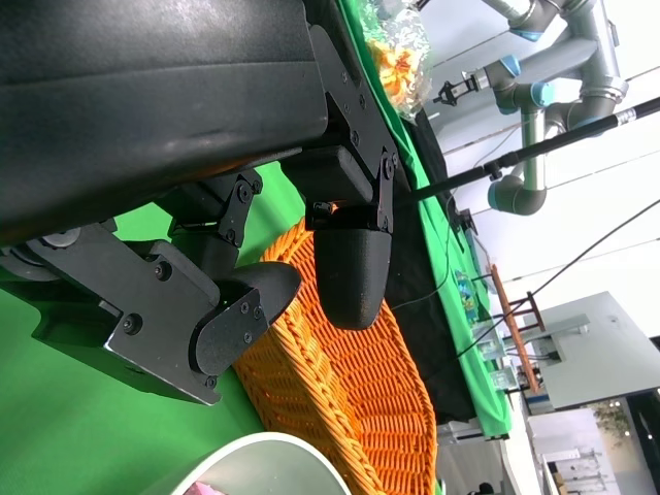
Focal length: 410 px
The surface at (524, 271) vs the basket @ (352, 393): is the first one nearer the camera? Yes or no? No.
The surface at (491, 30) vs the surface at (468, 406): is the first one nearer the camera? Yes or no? No.
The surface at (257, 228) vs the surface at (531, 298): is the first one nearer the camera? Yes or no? Yes.
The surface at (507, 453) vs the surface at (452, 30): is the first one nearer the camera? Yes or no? Yes.
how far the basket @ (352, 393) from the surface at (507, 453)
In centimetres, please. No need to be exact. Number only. 95
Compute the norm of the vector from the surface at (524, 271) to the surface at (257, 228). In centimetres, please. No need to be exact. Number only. 187
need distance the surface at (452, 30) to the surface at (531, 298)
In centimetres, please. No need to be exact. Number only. 111
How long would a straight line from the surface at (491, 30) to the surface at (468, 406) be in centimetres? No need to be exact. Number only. 142
